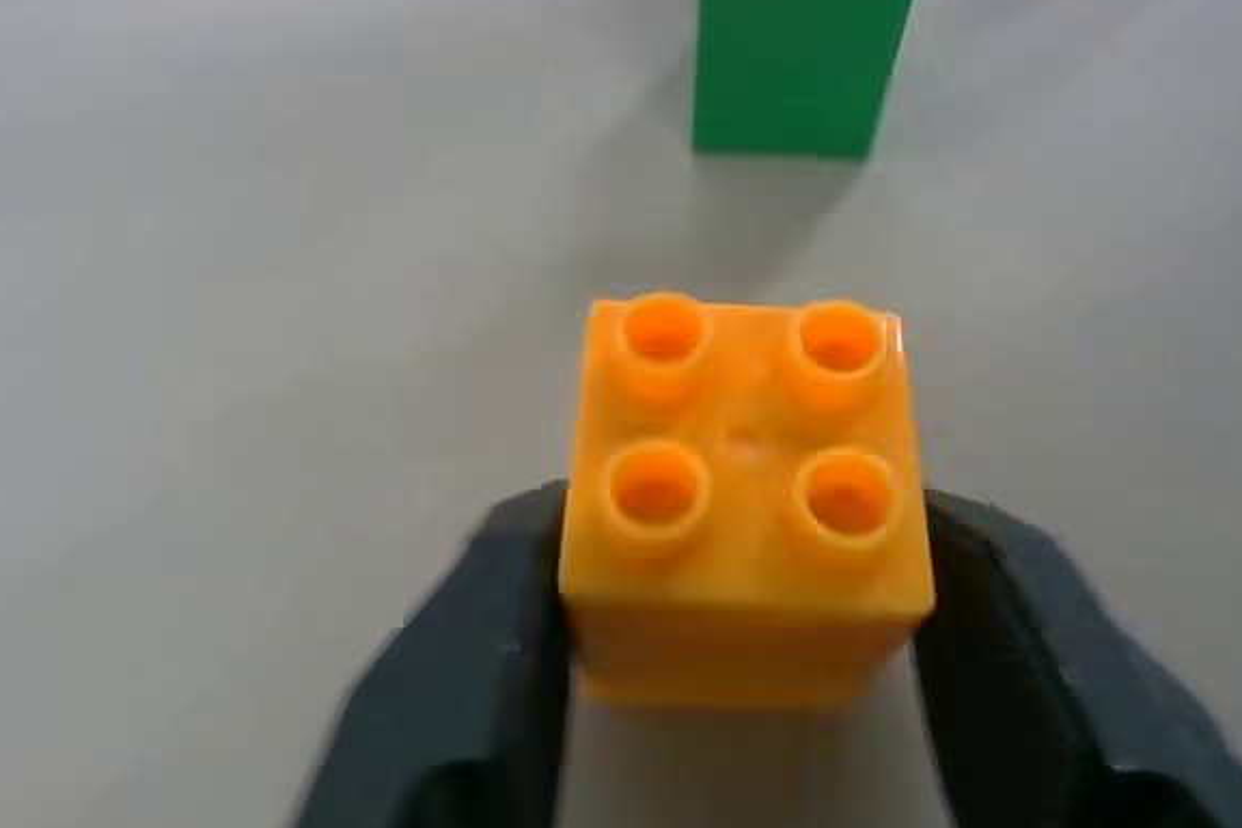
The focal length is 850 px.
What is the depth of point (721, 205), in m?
0.138
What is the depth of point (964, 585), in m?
0.081
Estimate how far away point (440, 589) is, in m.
0.072
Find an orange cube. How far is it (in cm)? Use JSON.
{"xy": [744, 507], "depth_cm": 7.8}
